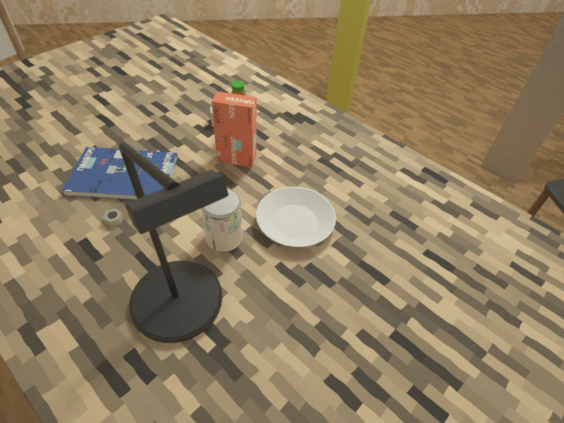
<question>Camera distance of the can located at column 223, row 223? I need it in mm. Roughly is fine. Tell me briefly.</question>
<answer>It's about 744 mm away.</answer>
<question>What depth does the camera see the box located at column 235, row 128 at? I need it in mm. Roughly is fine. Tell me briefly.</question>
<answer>905 mm, roughly.</answer>
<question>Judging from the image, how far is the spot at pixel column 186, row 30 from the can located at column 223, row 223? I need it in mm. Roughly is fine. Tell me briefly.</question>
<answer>~978 mm</answer>
